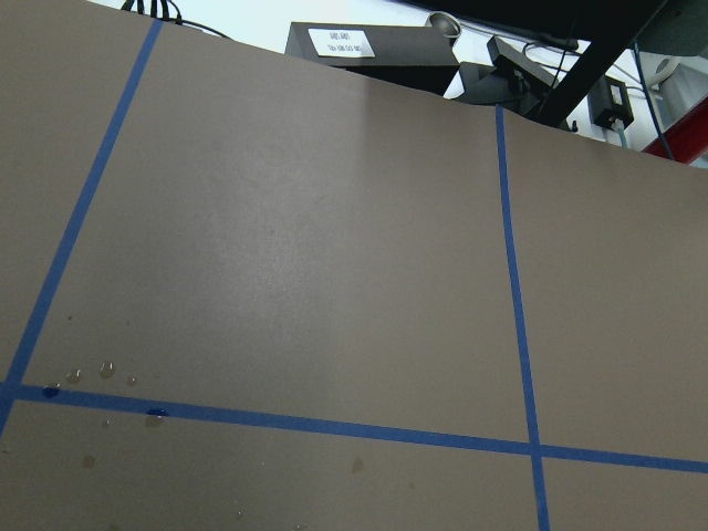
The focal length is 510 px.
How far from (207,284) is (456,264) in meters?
0.233

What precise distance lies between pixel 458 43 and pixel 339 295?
1.874ft

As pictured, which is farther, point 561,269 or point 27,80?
point 561,269

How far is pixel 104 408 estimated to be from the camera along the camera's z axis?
13.85 inches

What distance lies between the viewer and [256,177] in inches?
18.75

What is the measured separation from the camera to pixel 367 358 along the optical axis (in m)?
0.424

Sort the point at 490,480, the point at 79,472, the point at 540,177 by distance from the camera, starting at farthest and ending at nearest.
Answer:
1. the point at 540,177
2. the point at 490,480
3. the point at 79,472

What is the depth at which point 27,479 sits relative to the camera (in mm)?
321

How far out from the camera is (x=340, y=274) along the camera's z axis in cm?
45.4

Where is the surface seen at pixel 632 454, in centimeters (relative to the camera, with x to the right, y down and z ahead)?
(24.8, 17.0, 45.4)

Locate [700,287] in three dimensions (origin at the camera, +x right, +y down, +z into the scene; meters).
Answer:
(0.395, 0.027, 0.580)

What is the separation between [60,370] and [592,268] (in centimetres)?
50.2

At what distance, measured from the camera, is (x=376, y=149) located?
535mm

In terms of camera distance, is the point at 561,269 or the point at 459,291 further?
the point at 561,269

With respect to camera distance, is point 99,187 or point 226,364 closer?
point 226,364

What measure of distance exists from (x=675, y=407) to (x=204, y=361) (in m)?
0.442

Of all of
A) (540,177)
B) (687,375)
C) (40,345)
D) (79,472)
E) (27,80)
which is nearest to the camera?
(79,472)

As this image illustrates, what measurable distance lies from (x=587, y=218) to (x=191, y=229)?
0.429m

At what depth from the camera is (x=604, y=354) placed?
0.497m

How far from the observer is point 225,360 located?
1.281 feet

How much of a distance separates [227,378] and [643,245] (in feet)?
1.589

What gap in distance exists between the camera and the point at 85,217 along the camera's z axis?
41.1 centimetres

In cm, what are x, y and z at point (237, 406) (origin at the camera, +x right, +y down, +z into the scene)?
(-8.6, 10.6, 37.7)
